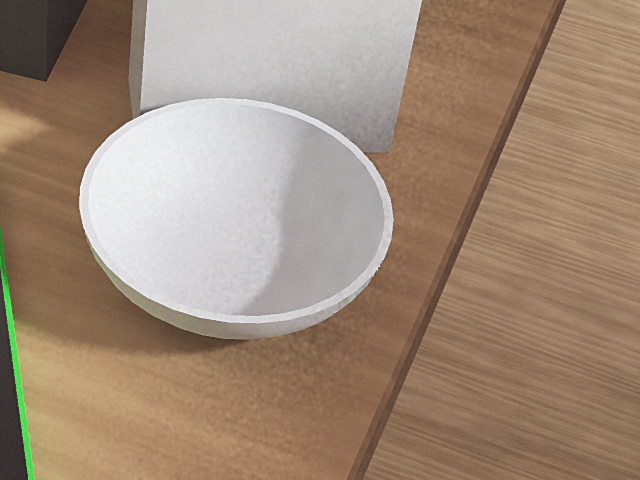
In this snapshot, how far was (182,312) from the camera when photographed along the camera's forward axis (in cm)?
55.3

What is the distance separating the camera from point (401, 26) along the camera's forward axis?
24.23 inches

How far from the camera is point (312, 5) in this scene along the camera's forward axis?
0.602m

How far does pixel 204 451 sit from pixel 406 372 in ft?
0.307

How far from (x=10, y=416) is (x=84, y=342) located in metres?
0.045

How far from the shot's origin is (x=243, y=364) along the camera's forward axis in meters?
0.581

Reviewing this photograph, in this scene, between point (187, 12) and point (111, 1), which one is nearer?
point (187, 12)

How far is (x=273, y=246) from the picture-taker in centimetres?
61.5

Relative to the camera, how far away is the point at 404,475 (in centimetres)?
135.2

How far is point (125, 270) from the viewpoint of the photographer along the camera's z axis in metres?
0.589

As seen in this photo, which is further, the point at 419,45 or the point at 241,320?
the point at 419,45

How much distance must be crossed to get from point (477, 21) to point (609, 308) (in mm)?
813

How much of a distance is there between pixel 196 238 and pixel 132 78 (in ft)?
0.252

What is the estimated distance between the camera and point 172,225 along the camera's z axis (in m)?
0.616

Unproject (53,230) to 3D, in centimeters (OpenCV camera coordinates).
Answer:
(-9.3, -0.3, 61.2)

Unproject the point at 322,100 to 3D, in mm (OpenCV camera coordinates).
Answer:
(1, -51, 636)

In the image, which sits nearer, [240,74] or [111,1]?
[240,74]

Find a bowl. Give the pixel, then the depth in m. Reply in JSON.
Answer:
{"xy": [235, 217], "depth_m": 0.622}
